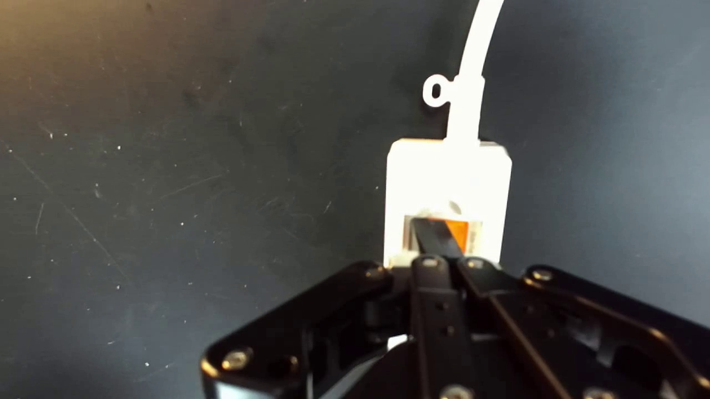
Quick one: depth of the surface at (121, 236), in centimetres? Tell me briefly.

The camera is separated from the surface at (121, 236) by 25.7 centimetres.

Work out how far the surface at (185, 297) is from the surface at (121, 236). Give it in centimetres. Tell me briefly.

Measured in 3D, the distance from the surface at (185, 297) to the surface at (121, 236) is 5.5 centimetres.

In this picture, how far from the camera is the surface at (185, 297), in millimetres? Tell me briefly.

From where the picture was taken, the surface at (185, 297) is about 262 millimetres away.

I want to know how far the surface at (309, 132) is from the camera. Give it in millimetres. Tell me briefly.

The surface at (309, 132) appears at a camera distance of 214 millimetres.

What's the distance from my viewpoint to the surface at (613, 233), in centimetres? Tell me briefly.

The camera sees the surface at (613, 233) at a depth of 20.0 centimetres.

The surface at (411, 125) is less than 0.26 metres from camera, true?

yes

